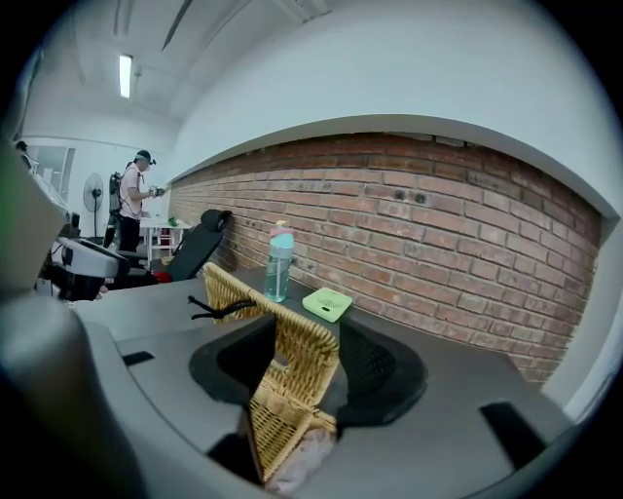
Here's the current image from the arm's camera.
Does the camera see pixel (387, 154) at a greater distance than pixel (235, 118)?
no
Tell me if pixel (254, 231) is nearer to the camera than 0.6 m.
no
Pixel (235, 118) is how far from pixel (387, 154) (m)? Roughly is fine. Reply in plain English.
The distance of pixel (387, 154) from pixel (235, 118) is about 1.03 m.
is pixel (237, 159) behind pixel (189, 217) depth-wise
no
